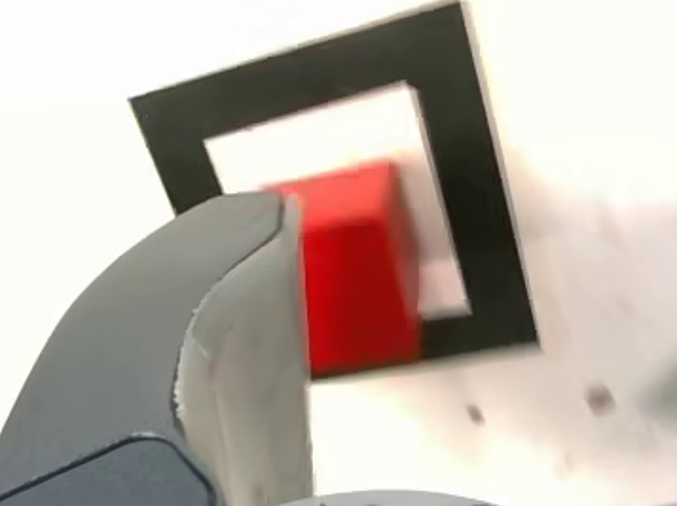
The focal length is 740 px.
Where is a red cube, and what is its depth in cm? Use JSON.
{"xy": [353, 264], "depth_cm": 18.2}
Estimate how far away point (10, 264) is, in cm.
25.1
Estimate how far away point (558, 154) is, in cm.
19.9
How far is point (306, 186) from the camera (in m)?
0.207
